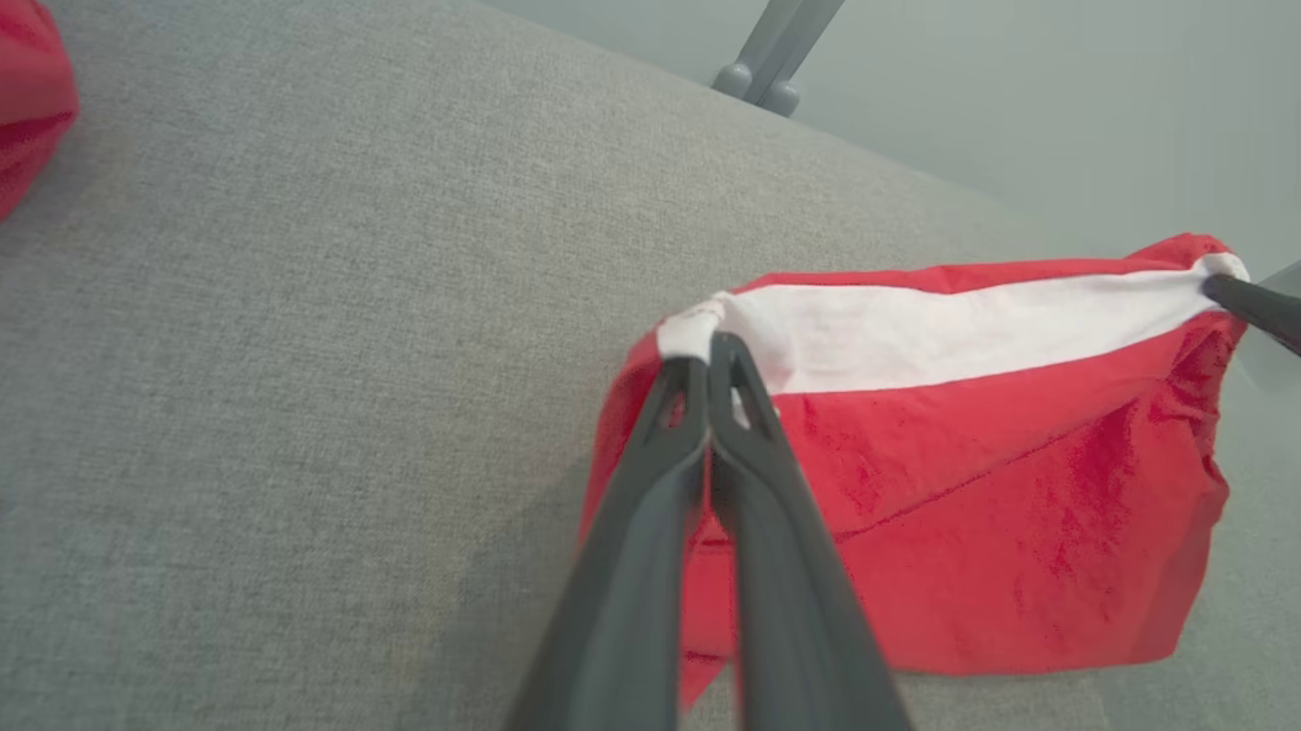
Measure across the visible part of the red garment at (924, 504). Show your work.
Actual size: about 14.9 cm
Endpoints: (902, 272), (941, 672)
Apparent size = sqrt((941 - 902)^2 + (672 - 272)^2) = 402 px
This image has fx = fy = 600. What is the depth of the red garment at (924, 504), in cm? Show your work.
Distance = focal length * actual size / apparent size = 600 * 14.9 / 402 = 22.2 cm
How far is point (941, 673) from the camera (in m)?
0.221
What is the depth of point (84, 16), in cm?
21.1
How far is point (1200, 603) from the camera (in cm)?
31.3
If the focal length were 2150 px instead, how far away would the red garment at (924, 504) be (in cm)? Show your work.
Distance = focal length * actual size / apparent size = 2150 * 14.9 / 402 = 79.7 cm
